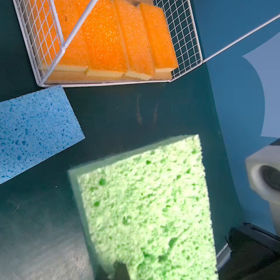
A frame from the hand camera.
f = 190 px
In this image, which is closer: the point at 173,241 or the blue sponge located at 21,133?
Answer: The point at 173,241.
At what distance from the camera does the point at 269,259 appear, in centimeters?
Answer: 16 centimeters.
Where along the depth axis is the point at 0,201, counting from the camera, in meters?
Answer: 0.18 meters.
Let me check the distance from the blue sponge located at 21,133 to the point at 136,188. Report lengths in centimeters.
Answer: 18 centimeters.
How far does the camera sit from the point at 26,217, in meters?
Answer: 0.20 meters.
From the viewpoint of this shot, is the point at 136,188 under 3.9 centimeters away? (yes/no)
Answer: No.
